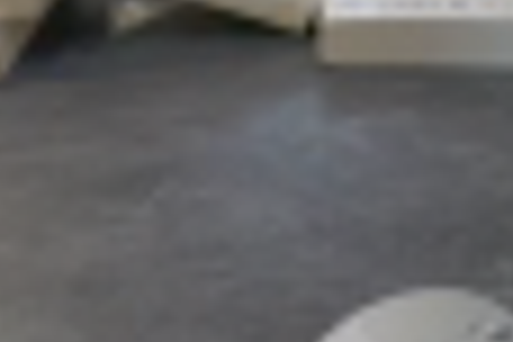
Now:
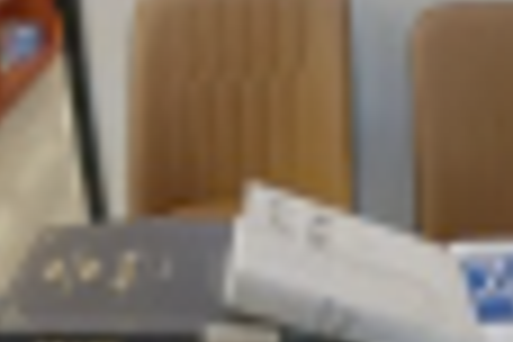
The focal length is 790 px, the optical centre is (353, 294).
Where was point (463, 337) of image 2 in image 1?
out of view
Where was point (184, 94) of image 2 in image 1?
out of view
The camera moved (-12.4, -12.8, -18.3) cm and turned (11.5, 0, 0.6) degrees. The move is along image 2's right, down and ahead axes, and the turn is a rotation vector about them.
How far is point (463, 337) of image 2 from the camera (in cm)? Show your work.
Same point in image 1: out of view, so can't triangulate
Depth: about 63.5 cm
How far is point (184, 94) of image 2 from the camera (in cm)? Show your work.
Same point in image 1: out of view, so can't triangulate
Depth: about 139.8 cm
